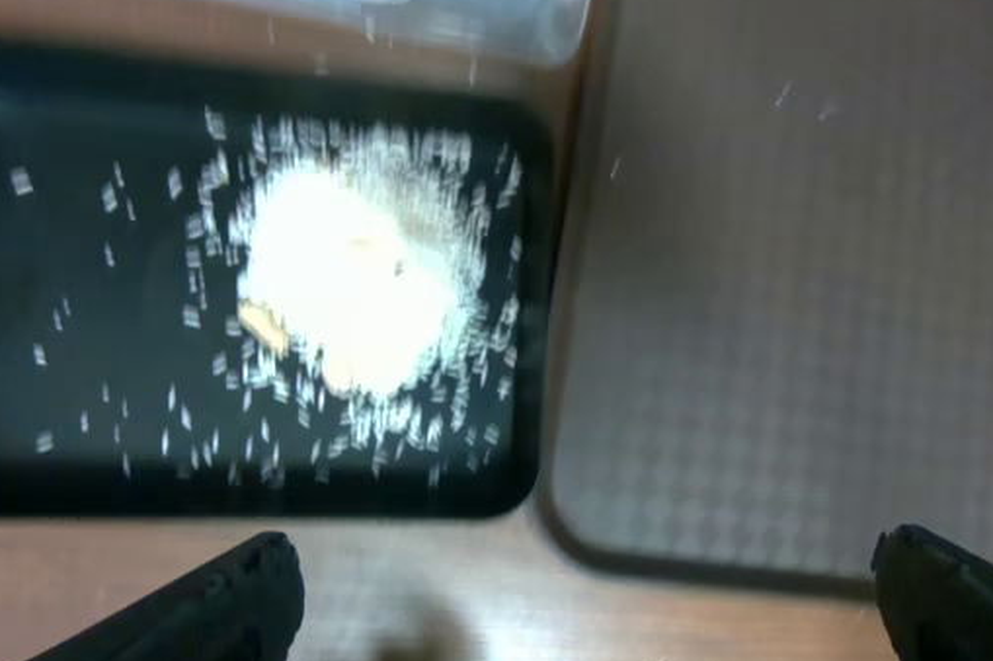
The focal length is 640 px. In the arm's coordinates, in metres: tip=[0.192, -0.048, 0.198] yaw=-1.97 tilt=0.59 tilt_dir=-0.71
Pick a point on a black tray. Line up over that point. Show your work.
Black tray: at (65, 114)
Going straight down, the gripper lands at: (494, 451)
Error right in the picture ≈ -0.194 m
Error up in the picture ≈ 0.151 m
Picture right, in the arm's axes = (cos(yaw), sin(yaw)) = (cos(-1.97), sin(-1.97)) = (-0.389, -0.921)
Picture up, in the arm's axes = (-sin(yaw), cos(yaw)) = (0.921, -0.389)
Move = error right × picture right + error up × picture up = -0.194 × (-0.389, -0.921) + 0.151 × (0.921, -0.389) = (0.215, 0.120) m
Target = tip + move = (0.192, -0.048) + (0.215, 0.120) = (0.407, 0.072) m
Distance to move = √(0.215² + 0.120²) = 0.246 m
Lined up to begin with (within 0.02 m)? 0.246 ≥ 0.02, so no
